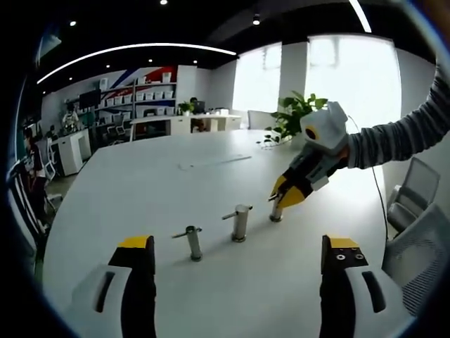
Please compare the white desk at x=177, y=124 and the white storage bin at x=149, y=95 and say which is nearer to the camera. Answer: The white desk is nearer the lens.
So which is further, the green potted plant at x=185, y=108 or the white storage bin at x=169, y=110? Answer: The white storage bin, it's more distant.
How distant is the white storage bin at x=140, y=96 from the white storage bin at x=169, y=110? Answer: That's roughly 1215 mm.
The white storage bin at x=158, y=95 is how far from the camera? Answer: About 4070 mm.
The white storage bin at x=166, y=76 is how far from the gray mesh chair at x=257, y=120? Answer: Approximately 4383 mm.
